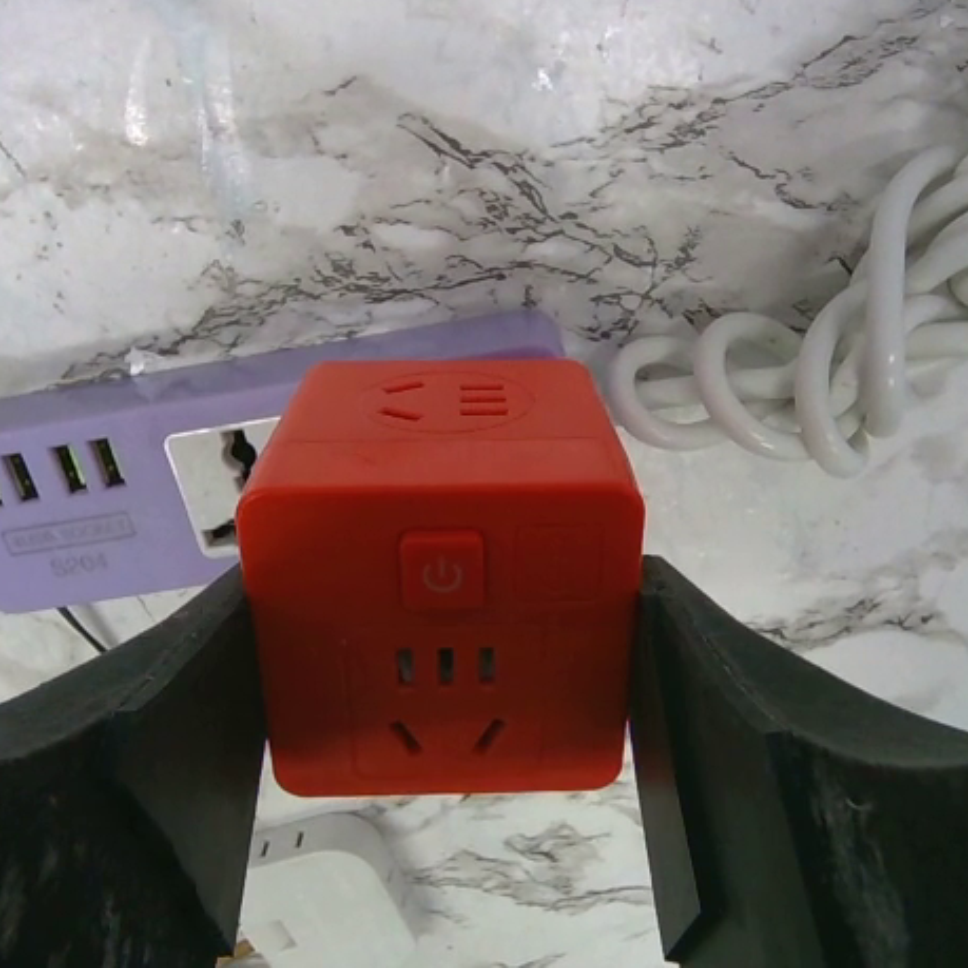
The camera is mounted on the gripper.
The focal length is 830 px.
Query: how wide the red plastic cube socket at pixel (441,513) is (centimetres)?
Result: 5.7 centimetres.
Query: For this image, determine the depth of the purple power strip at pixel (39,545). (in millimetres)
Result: 205 millimetres.
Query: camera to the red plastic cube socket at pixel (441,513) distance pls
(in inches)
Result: 4.6 inches.
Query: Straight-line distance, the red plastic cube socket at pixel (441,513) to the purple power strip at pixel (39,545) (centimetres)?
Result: 14.0 centimetres.
